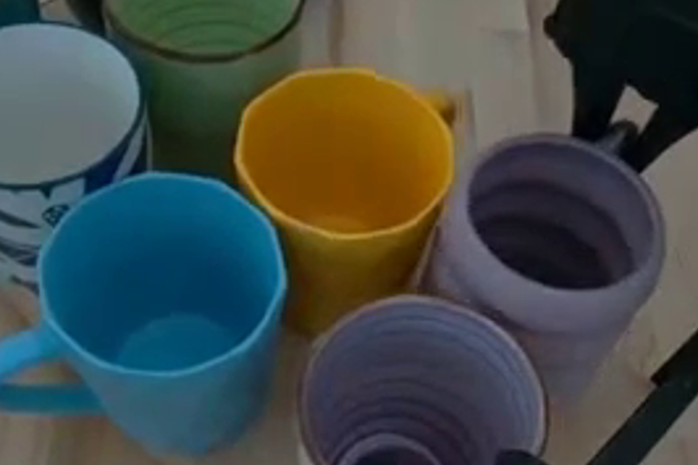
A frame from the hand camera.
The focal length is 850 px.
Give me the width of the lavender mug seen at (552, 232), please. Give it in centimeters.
8.1 centimeters
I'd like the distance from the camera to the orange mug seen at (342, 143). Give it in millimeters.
376 millimeters
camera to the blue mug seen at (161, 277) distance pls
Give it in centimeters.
36.5 centimeters
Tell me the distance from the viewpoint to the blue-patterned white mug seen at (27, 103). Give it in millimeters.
322 millimeters
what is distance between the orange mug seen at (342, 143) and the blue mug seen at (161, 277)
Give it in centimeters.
9.8 centimeters
